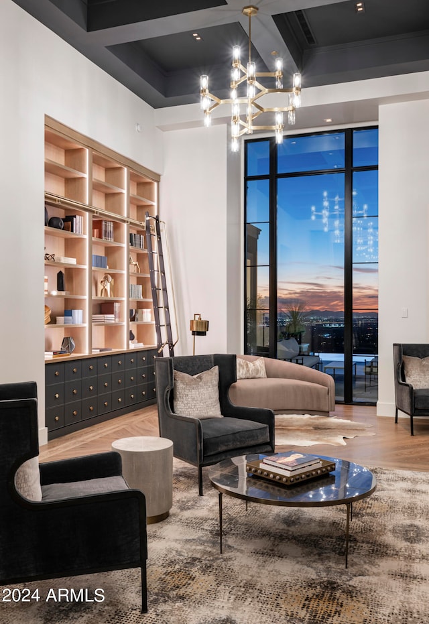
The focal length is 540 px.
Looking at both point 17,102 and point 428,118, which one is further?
point 428,118

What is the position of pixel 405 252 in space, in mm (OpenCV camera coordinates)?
(2342, -733, 6617)

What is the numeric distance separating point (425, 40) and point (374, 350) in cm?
384

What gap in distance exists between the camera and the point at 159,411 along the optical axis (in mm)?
4230

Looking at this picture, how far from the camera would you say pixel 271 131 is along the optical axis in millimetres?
7691

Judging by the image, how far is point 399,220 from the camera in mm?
6645

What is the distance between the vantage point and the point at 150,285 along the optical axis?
7676 mm

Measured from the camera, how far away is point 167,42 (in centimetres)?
631

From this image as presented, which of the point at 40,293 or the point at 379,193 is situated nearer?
the point at 40,293

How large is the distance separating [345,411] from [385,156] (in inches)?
128

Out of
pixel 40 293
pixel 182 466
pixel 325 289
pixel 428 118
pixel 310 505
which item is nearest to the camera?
pixel 310 505

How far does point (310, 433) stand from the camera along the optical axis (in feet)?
18.4

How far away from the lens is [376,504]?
352 centimetres

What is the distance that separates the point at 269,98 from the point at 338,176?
57.3 inches

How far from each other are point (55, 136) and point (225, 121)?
2.67 meters

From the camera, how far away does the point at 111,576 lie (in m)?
2.56

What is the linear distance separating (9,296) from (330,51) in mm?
4728

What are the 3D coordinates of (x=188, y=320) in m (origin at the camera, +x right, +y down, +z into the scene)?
(-0.37, 0.12, 7.63)

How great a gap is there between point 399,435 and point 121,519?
4.10 meters

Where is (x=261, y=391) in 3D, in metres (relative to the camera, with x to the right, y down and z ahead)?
(0.54, 0.93, 6.30)

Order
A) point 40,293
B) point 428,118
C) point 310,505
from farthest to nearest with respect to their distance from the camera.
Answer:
point 428,118
point 40,293
point 310,505

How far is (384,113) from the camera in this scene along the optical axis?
6.70 meters

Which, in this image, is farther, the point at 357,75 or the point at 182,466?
the point at 357,75
